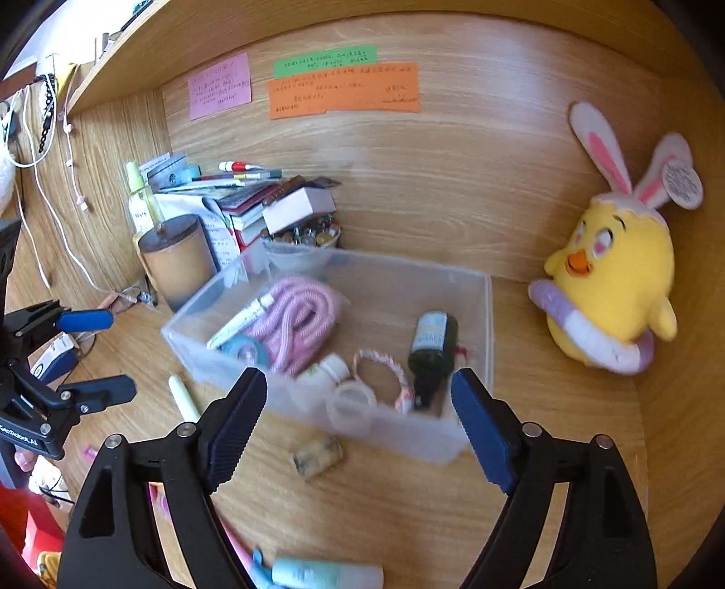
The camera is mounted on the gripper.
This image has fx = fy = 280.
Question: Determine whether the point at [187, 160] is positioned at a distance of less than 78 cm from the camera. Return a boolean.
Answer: true

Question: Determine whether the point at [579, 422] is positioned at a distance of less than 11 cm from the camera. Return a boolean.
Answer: false

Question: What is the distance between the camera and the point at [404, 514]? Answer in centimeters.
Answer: 15.4 cm

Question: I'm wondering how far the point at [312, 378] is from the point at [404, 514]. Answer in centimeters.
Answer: 12.9 cm

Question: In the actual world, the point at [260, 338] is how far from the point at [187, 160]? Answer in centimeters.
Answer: 42.0 cm

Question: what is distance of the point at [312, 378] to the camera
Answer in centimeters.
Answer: 21.7 cm

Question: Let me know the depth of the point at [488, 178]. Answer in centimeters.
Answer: 28.5 cm

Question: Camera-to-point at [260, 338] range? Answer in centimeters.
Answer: 24.5 cm

